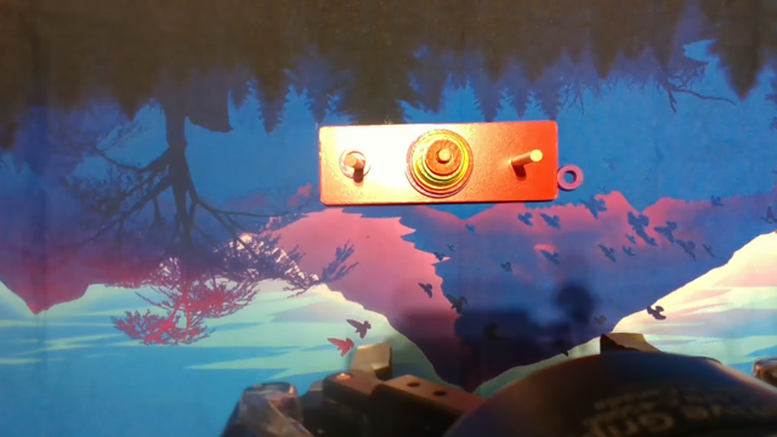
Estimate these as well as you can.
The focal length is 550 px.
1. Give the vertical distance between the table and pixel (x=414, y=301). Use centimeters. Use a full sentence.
Measured up from the table, pixel (x=414, y=301) is at 0.0 centimetres.
